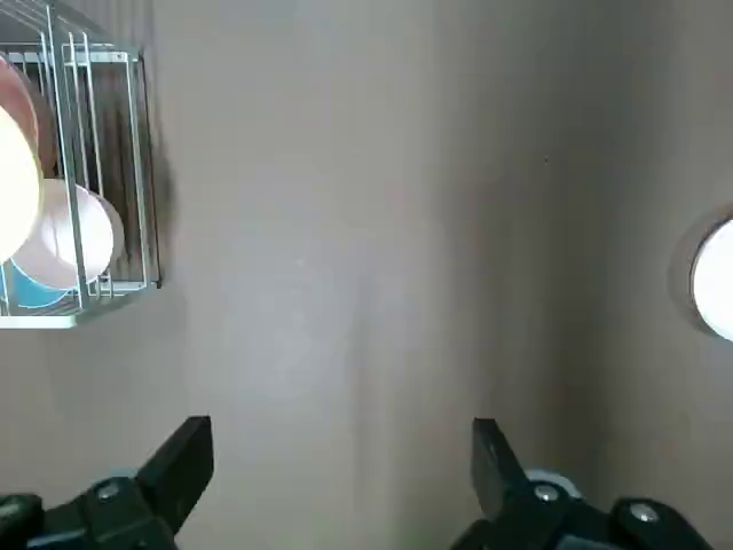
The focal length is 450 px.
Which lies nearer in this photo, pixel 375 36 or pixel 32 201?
pixel 32 201

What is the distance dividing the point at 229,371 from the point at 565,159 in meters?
0.536

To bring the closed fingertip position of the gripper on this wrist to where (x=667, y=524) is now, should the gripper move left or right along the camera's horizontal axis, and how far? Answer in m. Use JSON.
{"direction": "right", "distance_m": 0.066}

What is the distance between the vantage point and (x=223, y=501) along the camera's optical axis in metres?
0.662

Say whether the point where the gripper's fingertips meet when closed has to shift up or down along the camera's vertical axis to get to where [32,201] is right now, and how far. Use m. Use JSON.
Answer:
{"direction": "up", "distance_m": 0.125}

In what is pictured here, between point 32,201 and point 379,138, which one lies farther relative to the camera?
point 379,138

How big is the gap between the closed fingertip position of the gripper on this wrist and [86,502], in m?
0.081

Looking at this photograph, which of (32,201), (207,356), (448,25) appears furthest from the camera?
(207,356)

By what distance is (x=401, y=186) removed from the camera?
1.907 feet

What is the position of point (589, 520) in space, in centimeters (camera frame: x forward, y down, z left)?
(9.3, 5.1, -4.7)

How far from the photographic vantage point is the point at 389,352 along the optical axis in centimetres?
61.9

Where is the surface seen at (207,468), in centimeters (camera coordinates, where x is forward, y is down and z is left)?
(13.6, 5.8, 5.0)

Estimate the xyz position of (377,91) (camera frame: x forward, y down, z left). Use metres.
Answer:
(0.562, -0.242, -0.011)

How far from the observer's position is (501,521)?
0.083 metres

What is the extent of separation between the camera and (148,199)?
0.591 meters

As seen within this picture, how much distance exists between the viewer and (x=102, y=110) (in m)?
0.573

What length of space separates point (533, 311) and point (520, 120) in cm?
25.1

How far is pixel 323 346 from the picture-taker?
619 mm

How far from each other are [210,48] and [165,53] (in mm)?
58

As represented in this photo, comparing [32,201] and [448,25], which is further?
[448,25]

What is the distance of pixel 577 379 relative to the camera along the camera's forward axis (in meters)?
0.620

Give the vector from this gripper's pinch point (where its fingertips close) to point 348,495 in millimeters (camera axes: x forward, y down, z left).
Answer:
(500, 267, 21)

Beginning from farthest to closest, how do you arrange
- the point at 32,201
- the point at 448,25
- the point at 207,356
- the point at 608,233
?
the point at 207,356 > the point at 608,233 > the point at 448,25 > the point at 32,201

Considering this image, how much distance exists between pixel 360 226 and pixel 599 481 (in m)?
0.508

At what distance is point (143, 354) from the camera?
0.627 m

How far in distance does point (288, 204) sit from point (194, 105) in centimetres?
17.3

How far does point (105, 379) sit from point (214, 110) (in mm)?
409
